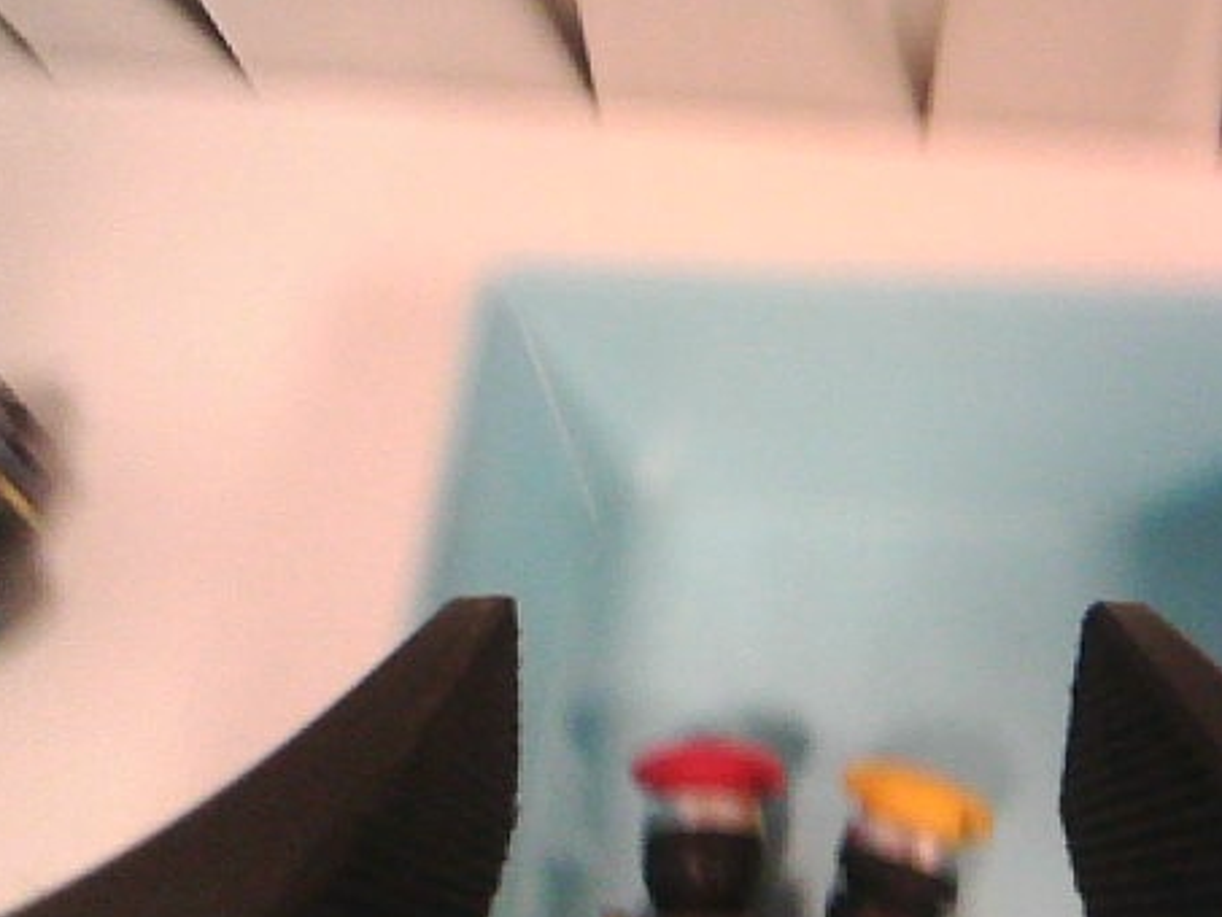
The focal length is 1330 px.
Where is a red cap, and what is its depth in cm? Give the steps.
Pixel: (724, 764)
Opposite edges: (635, 764), (783, 768)
Apparent size = √((783 - 635)² + (768 - 764)²) = 148 px
Actual size ≈ 3.6 cm
Depth = focal length · actual size / apparent size = 1330 · 3.6 / 148 = 32.4 cm
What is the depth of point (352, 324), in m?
0.435
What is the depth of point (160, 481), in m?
0.404
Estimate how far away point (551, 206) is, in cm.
45.8
